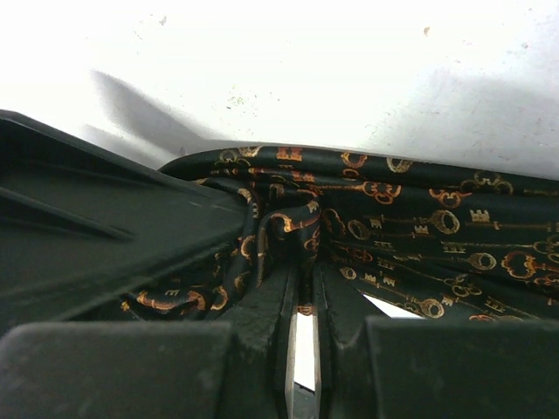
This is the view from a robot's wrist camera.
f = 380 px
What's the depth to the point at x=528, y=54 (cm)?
Along the camera's viewing axis, the point at x=528, y=54 is 7.1cm out.
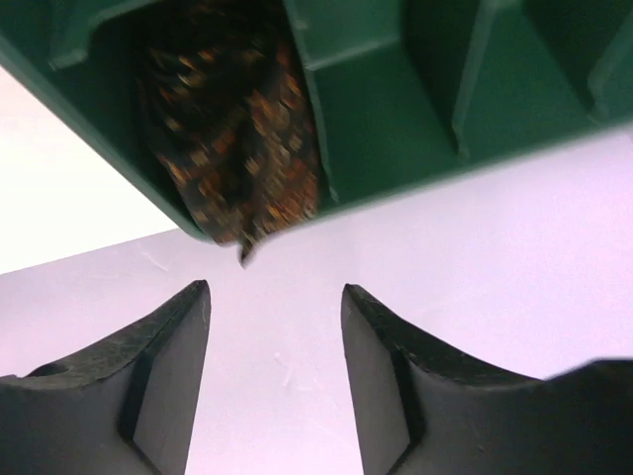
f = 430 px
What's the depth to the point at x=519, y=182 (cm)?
Along the camera's viewing axis, the point at x=519, y=182 is 40.8cm out.
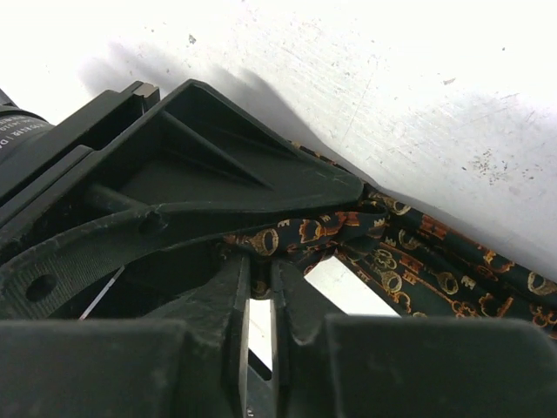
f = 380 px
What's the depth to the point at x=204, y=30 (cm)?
Along the camera's viewing axis, the point at x=204, y=30 is 17.0cm out.
